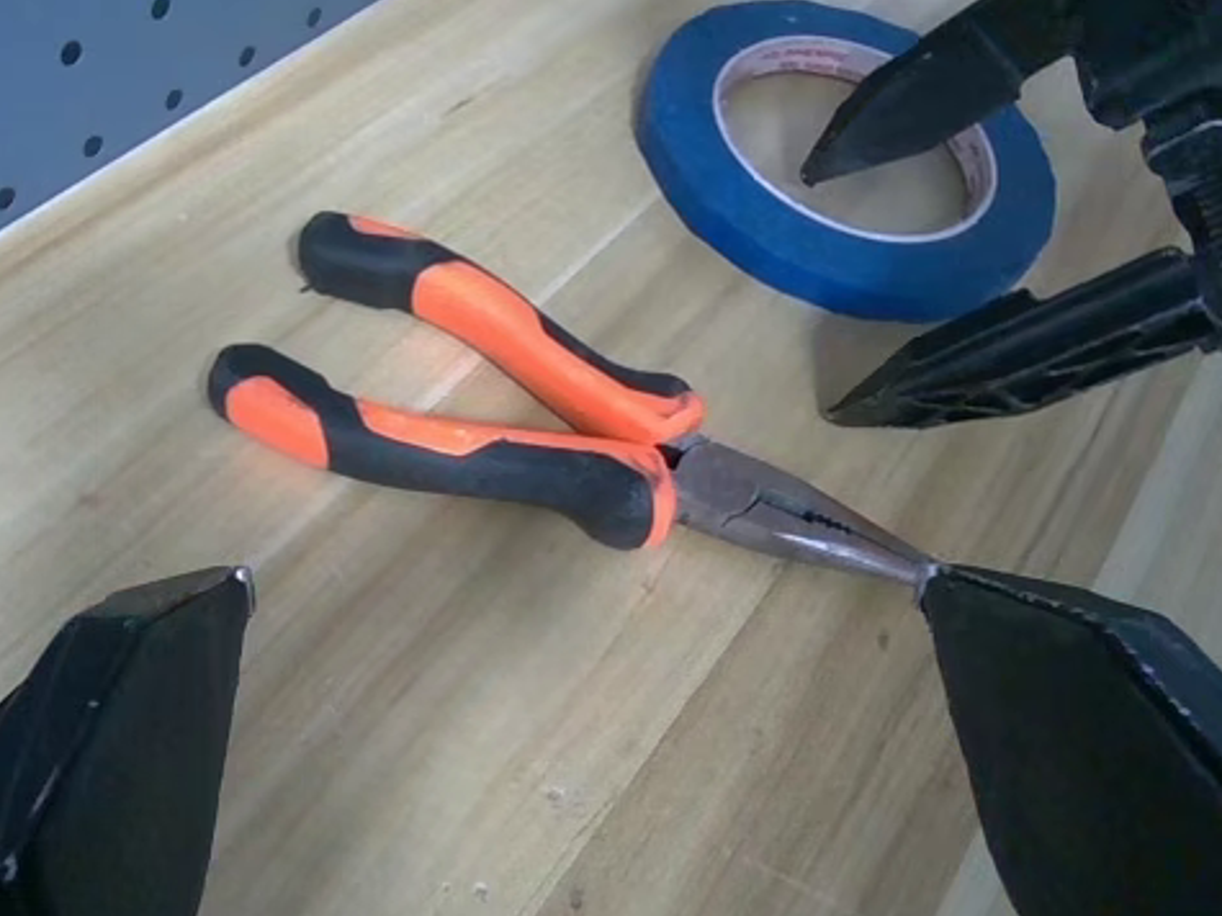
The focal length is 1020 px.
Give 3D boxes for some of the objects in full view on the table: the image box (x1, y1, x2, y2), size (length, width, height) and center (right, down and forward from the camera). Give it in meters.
orange and black pliers: [208, 214, 934, 589], [0.144, 0.055, 0.017], [-0.006, -0.002, 0.209] m

